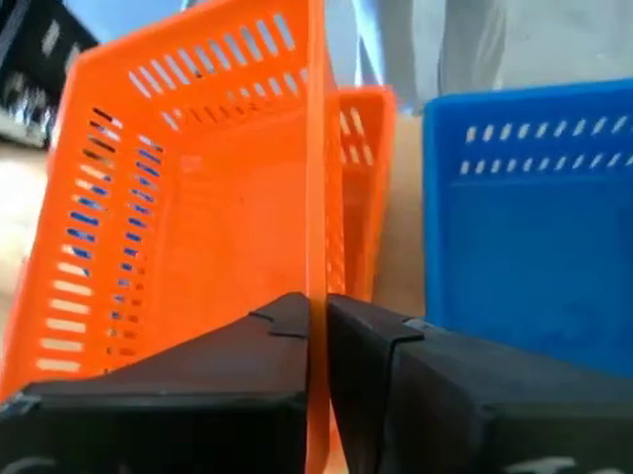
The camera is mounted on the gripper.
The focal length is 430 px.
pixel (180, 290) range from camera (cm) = 20
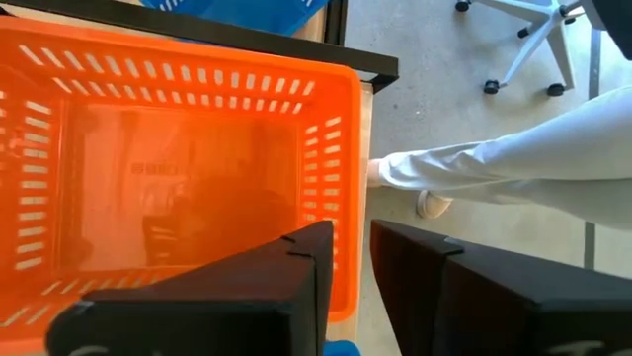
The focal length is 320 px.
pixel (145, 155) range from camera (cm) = 18
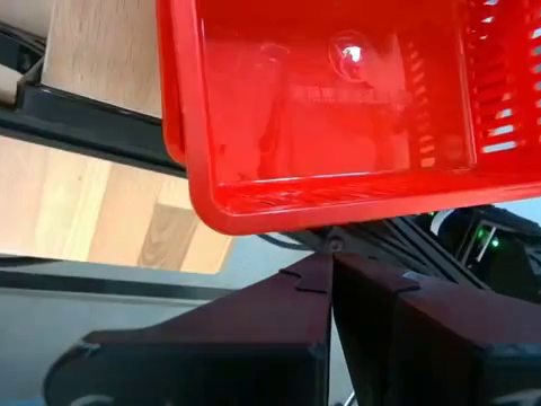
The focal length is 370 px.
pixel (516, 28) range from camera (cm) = 16
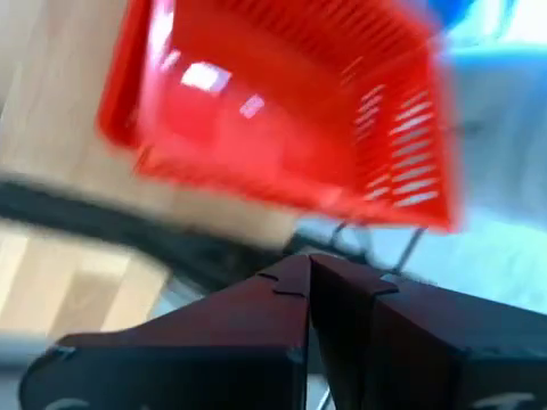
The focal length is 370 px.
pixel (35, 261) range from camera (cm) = 34
